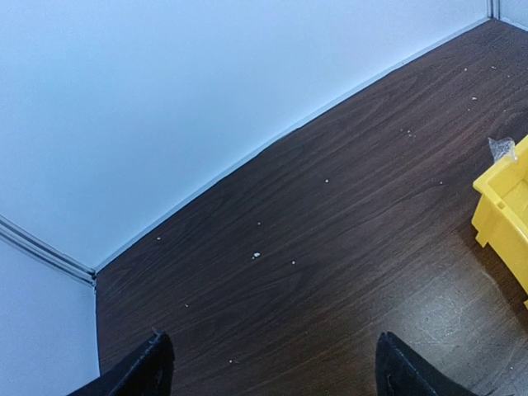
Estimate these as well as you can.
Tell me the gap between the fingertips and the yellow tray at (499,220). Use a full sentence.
The separation between the fingertips and the yellow tray at (499,220) measures 220 mm.
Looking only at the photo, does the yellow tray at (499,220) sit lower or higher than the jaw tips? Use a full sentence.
In the photo, the yellow tray at (499,220) appears higher than the jaw tips.
